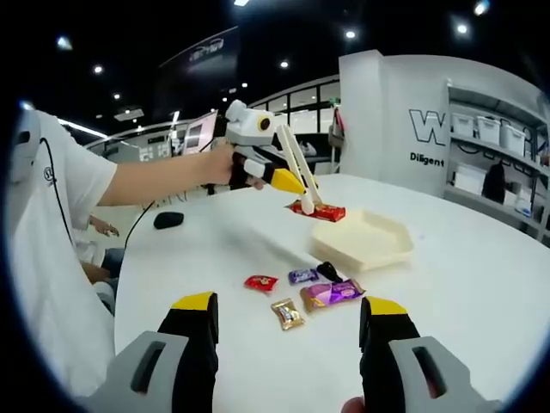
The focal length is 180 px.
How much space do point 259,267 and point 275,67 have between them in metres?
4.24

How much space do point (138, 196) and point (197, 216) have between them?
9.58 inches

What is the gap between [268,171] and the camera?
0.25 meters

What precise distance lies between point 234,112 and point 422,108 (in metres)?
2.73

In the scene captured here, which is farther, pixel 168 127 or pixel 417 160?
pixel 168 127

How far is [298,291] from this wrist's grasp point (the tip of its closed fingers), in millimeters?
122

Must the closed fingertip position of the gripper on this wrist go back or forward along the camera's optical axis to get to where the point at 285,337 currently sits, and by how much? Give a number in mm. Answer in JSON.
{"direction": "forward", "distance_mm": 40}

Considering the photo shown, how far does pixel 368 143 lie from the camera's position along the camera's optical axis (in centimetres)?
225.5

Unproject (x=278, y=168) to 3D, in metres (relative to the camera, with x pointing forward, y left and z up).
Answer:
(0.246, 0.010, 0.065)

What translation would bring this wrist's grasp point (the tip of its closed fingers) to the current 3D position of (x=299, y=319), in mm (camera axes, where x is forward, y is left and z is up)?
(58, -4, -66)

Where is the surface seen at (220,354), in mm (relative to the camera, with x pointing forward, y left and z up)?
(140, 69, -148)

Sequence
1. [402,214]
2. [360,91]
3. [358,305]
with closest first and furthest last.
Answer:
1. [358,305]
2. [402,214]
3. [360,91]

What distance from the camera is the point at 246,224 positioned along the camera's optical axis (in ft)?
1.45

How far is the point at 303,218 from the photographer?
47.3 cm

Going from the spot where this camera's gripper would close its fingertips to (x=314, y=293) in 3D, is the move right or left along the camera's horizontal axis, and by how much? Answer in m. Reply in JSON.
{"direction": "right", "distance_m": 0.025}

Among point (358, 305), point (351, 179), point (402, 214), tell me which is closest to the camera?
point (358, 305)

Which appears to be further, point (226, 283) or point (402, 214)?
point (402, 214)

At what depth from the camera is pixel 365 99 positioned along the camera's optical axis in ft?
6.68

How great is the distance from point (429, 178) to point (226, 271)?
2.71m

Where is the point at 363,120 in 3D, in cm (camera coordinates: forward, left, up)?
(218.8, -111.2, 136.8)

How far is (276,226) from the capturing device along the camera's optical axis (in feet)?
1.42

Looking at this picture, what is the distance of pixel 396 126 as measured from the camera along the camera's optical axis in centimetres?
199.9

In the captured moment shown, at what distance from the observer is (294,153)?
0.26 meters

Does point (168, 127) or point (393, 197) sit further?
point (168, 127)

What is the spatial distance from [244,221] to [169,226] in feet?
0.71

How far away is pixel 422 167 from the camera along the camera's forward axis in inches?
76.25

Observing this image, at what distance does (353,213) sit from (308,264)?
0.659 ft
